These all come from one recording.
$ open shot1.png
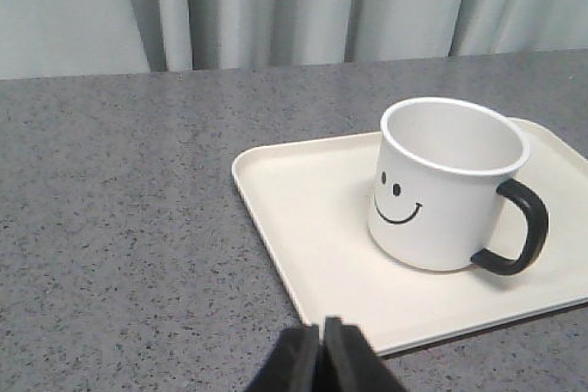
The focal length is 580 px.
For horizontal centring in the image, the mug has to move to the left.
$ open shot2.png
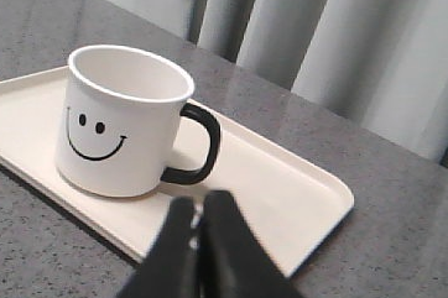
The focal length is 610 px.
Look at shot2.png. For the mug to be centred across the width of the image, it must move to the right.
